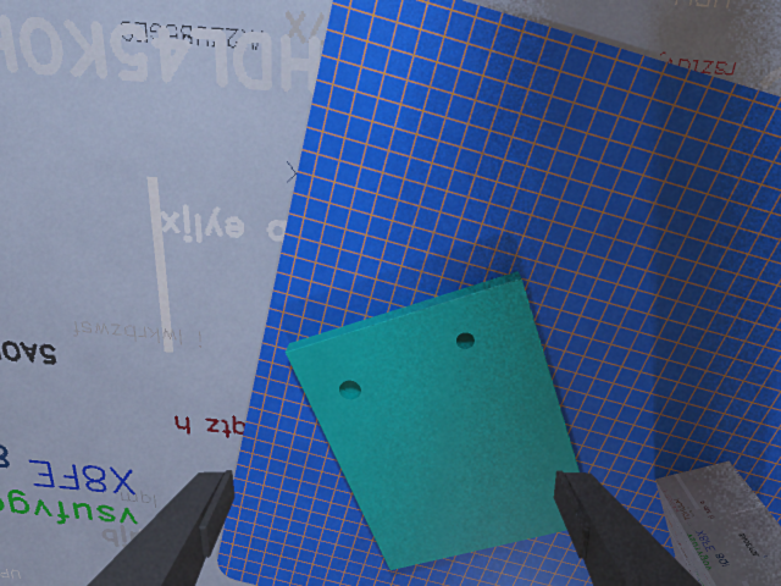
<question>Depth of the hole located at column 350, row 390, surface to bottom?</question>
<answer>0.6 cm.</answer>
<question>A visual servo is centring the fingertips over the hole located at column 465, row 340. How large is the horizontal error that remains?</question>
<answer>4.0 cm.</answer>
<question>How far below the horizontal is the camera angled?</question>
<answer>68 degrees.</answer>
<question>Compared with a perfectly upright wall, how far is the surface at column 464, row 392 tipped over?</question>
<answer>90 degrees.</answer>
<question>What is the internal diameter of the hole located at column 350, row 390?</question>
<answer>1.2 cm.</answer>
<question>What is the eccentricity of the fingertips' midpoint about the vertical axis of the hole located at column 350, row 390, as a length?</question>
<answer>6.6 cm.</answer>
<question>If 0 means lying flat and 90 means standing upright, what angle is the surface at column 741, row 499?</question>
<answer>90 degrees.</answer>
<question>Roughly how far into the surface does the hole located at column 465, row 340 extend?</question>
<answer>0.9 cm.</answer>
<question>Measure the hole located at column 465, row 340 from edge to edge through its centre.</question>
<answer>0.9 cm.</answer>
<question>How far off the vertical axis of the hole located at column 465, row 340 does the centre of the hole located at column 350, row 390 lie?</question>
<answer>6.7 cm.</answer>
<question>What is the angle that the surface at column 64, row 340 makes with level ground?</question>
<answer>0 degrees.</answer>
